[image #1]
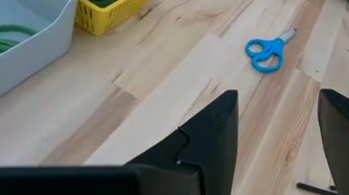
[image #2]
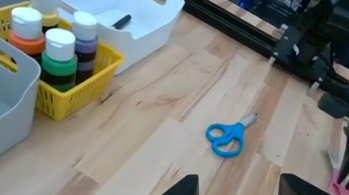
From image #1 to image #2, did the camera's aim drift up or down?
up
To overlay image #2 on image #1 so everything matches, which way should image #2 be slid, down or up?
up
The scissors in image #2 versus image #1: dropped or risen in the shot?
dropped
